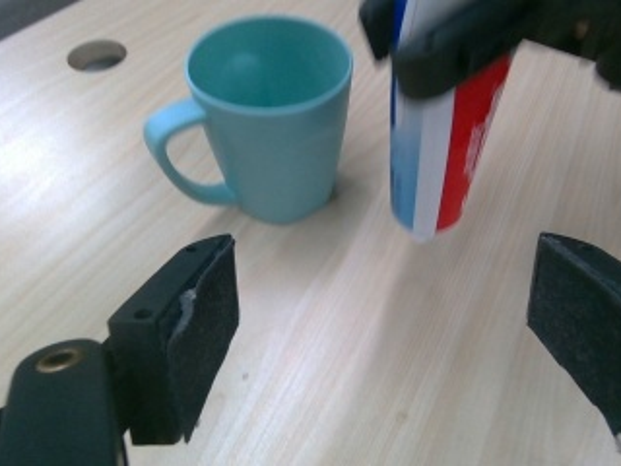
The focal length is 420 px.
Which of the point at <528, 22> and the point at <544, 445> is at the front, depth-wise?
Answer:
point at <528, 22>
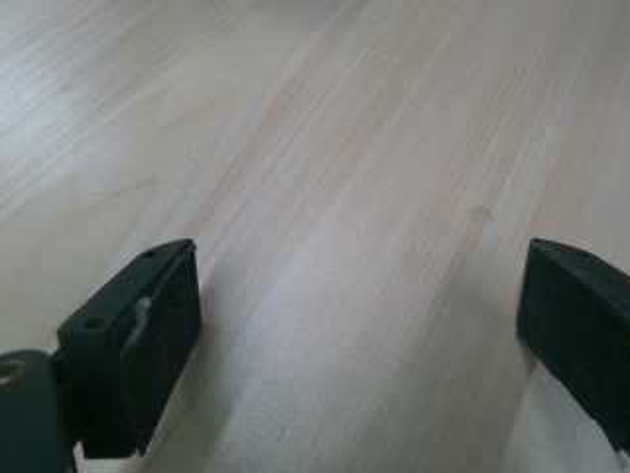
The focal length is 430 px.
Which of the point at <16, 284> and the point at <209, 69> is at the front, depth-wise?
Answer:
point at <16, 284>
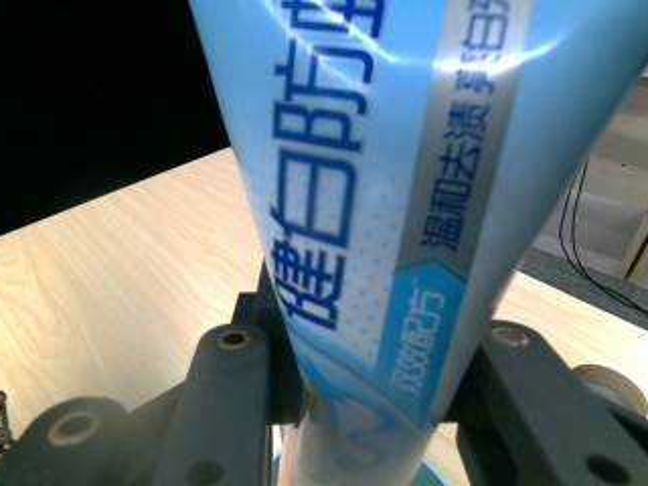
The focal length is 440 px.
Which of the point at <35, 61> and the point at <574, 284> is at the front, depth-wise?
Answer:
point at <35, 61>
